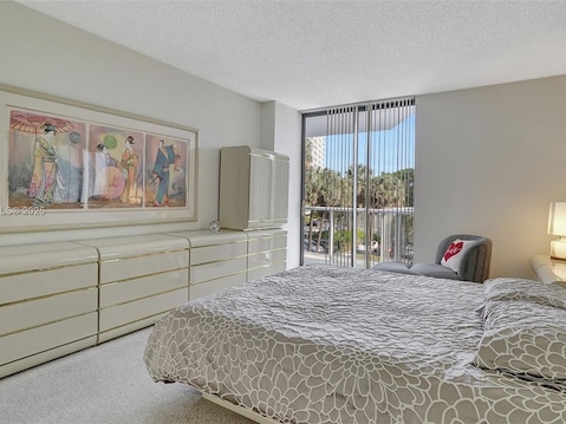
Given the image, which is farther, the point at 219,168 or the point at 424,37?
the point at 219,168

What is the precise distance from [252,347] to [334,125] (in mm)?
4291

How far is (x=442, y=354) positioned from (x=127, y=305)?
2.43 meters

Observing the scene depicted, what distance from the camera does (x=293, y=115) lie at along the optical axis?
537 centimetres

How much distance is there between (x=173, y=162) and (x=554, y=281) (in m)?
3.49

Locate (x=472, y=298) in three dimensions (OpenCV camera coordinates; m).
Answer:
(1.20, 0.55, 2.24)

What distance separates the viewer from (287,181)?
196 inches

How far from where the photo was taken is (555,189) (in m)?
3.81

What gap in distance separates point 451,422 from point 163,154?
332cm

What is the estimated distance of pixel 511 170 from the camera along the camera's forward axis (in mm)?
3995

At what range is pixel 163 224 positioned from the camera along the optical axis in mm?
3664

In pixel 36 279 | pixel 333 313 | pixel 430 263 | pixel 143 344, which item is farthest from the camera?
pixel 430 263

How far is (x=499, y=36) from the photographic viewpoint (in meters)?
2.87

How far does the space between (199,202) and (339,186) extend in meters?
2.19

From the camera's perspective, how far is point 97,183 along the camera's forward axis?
3.03 meters

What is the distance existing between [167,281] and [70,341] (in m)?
0.91

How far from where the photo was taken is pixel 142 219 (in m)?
3.42

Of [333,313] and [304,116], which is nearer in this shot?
[333,313]

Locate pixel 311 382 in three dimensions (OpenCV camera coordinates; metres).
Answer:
(0.11, 0.69, 1.40)

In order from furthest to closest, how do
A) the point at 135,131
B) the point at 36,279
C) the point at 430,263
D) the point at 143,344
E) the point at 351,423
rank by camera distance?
the point at 430,263, the point at 135,131, the point at 143,344, the point at 36,279, the point at 351,423

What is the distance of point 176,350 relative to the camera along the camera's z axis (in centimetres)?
178

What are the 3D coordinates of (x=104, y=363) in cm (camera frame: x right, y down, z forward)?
(-126, 107, 240)

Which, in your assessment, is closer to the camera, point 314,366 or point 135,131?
point 314,366
